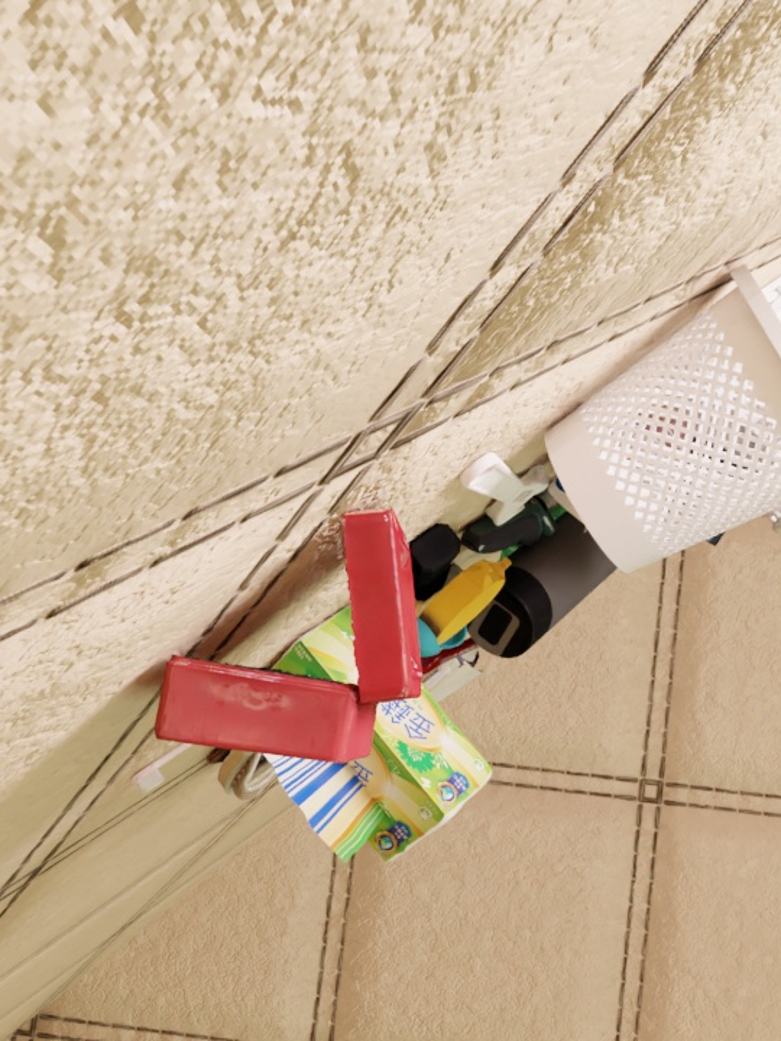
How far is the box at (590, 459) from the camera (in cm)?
140.2
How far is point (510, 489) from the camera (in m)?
1.09
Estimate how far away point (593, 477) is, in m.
1.15
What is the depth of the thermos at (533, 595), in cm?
134.3
